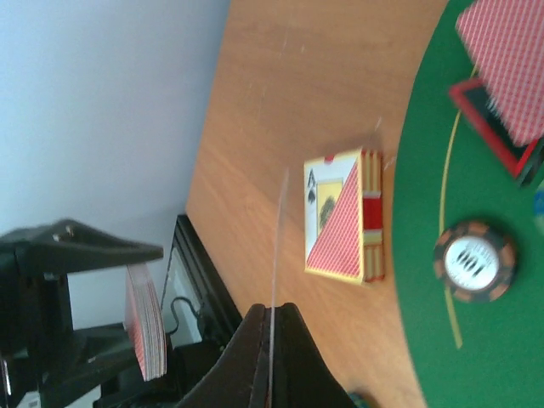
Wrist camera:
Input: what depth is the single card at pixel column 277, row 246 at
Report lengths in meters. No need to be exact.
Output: Roughly 0.35 m.
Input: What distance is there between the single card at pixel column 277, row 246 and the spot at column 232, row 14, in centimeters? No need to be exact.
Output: roughly 33 cm
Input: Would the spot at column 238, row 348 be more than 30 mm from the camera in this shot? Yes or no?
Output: yes
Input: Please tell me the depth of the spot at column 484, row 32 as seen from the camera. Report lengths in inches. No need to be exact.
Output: Around 7 in.
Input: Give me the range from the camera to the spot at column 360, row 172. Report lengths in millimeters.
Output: 226 mm.
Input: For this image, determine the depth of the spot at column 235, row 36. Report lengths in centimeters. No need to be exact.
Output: About 45 cm from the camera.
